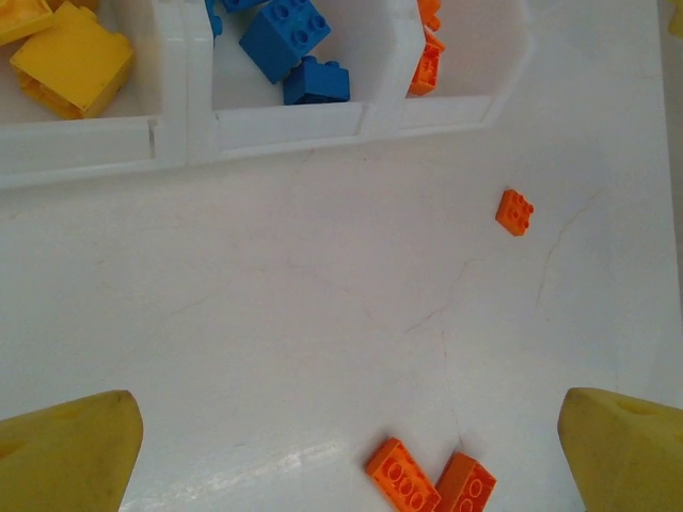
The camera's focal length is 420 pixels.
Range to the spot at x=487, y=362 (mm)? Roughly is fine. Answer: 362
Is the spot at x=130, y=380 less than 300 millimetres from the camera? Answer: yes
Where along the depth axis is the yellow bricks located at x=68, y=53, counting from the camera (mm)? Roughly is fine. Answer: 182
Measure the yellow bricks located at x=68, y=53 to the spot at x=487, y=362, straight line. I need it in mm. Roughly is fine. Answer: 354
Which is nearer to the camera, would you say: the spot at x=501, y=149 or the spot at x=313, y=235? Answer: spot at x=313, y=235
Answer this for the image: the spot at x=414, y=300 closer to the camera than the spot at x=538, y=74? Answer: yes
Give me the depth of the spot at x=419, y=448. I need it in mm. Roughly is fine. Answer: 319
